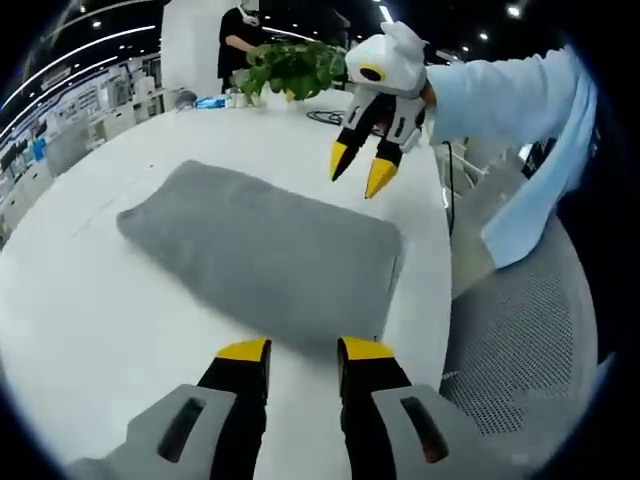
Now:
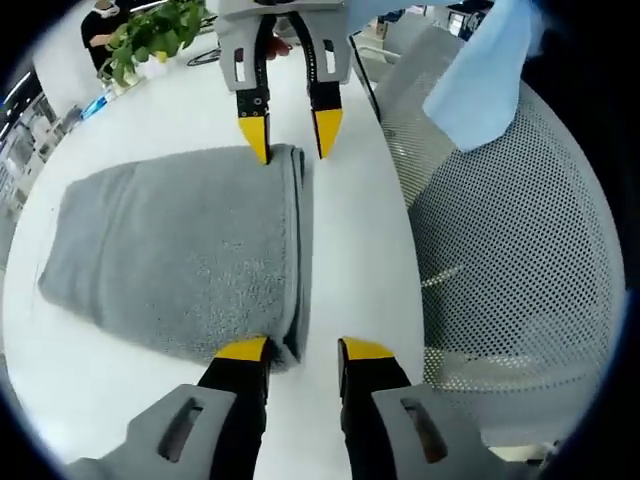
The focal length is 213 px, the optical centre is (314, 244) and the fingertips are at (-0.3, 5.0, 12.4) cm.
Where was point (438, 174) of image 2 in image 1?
[477, 283]
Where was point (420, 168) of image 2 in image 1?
[466, 276]
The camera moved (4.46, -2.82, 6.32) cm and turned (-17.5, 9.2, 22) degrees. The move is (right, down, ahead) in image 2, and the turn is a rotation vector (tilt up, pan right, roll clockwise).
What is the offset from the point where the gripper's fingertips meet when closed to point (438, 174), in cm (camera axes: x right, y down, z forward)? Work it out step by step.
In image 1: (477, 283)
Lens distortion: too large to triangulate
Depth ≈ 17.1 cm
Right of the camera ≈ 11.9 cm
Down from the camera ≈ -6.7 cm
From the fingertips = (right, down, depth) - fingertips = (11.9, -6.7, 17.1) - (-0.3, 5.0, 12.4) = (12.2, -11.7, 4.7) cm
If I closed now, would that point be between the fingertips? no
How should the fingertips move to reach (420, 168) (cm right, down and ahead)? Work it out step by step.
In image 1: (466, 276)
Lens distortion: too large to triangulate
Depth ≈ 18.6 cm
Right of the camera ≈ 10.7 cm
Down from the camera ≈ -7.7 cm
From the fingertips = (right, down, depth) - fingertips = (10.7, -7.7, 18.6) - (-0.3, 5.0, 12.4) = (11.0, -12.7, 6.2) cm
If I closed now, would that point be between the fingertips? no
